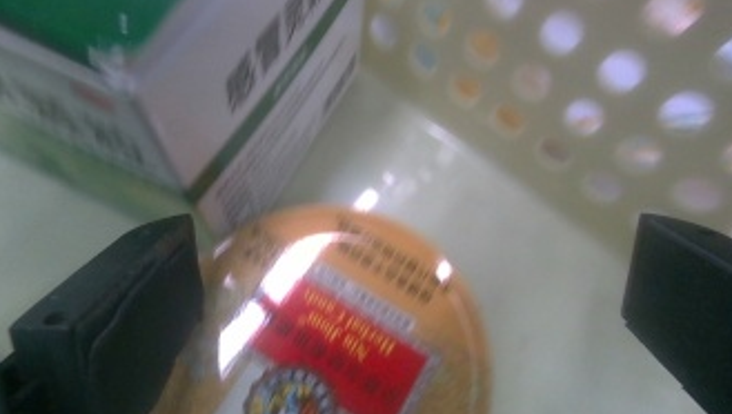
> What's the spatial distance between the spot at [503, 150] and the spot at [196, 174] in cm? Just the number.
8.9
> Looking at this photo, would you say the spot at [125, 136] is nearer to the camera than the spot at [366, 203]? (yes/no)
Yes.
> Estimate depth: the spot at [181, 375]. I need it in cm. Just the number.
9.5
> Which is closer: the spot at [196, 174], the spot at [432, 27]?
spot at [196, 174]
> Does the spot at [539, 308] lie beyond 8 centimetres of the camera? (yes/no)
Yes.
> I'm checking: the spot at [503, 150] further than 31 centimetres from the camera? (yes/no)
No.
